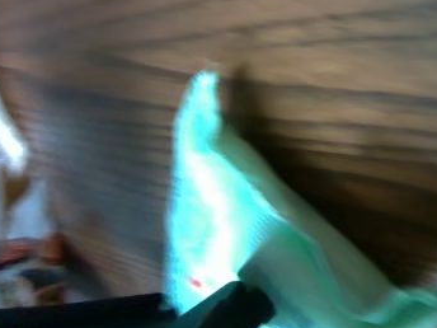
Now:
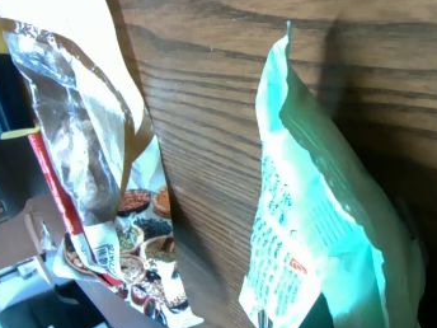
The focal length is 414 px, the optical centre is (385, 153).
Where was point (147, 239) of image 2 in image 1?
[35, 291]
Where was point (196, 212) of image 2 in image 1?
[93, 256]
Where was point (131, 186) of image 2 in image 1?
[10, 236]
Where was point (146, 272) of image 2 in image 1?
hidden
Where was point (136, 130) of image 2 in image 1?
[17, 177]
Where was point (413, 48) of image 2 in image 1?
[300, 106]
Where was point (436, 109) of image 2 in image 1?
[322, 153]
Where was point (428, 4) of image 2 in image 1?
[310, 72]
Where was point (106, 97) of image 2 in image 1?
out of view
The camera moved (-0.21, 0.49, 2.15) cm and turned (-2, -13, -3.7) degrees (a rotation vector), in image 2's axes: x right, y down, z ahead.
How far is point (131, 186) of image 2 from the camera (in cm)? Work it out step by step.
Same point in image 1: (10, 236)
Lens distortion: too large to triangulate
Estimated depth ≈ 19.7 cm
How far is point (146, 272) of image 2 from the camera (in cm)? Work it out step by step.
Same point in image 1: hidden, so can't triangulate
Estimated depth ≈ 19.4 cm
